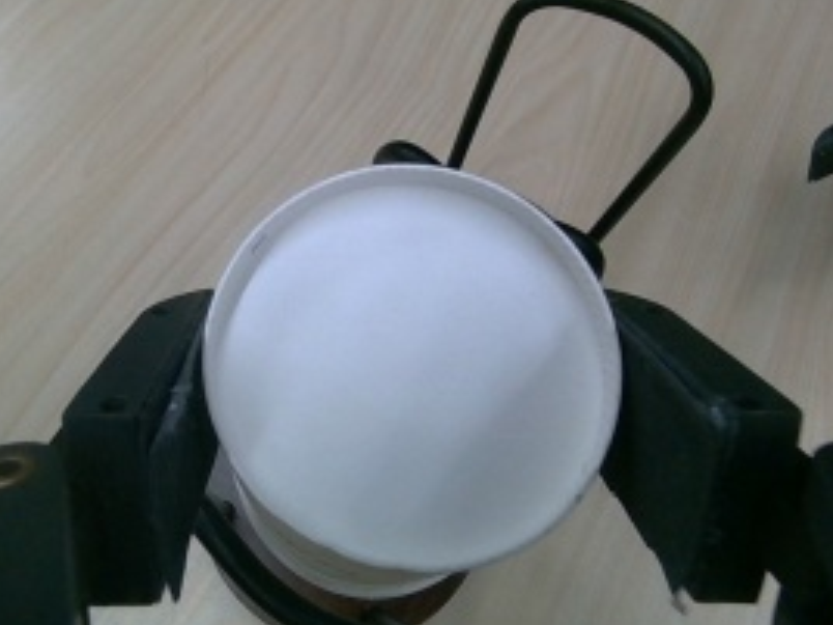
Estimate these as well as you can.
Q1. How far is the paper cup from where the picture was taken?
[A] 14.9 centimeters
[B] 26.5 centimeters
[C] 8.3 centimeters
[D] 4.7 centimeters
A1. [C] 8.3 centimeters

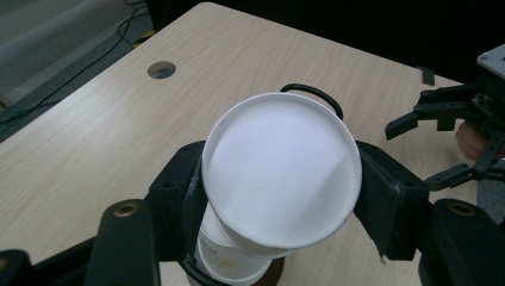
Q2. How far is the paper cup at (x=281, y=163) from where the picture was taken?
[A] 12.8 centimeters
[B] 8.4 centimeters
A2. [B] 8.4 centimeters

